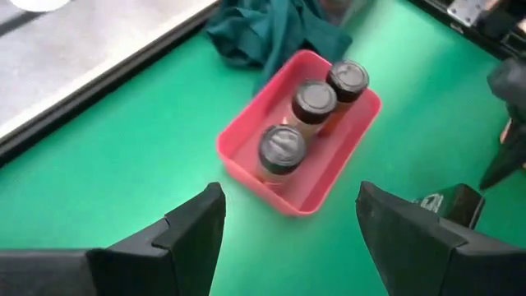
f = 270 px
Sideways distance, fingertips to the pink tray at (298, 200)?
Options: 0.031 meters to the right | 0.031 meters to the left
0.031 meters to the right
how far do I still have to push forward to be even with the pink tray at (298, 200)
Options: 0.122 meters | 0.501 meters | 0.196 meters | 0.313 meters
0.196 meters
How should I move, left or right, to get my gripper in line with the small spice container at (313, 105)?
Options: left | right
right
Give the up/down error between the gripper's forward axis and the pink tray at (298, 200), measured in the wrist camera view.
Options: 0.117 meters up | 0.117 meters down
0.117 meters down
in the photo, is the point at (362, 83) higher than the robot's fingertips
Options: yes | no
yes
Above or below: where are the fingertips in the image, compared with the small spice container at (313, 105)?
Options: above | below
below
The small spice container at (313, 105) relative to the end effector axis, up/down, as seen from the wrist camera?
0.007 meters up
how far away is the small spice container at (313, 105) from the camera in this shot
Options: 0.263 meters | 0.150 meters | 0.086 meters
0.263 meters
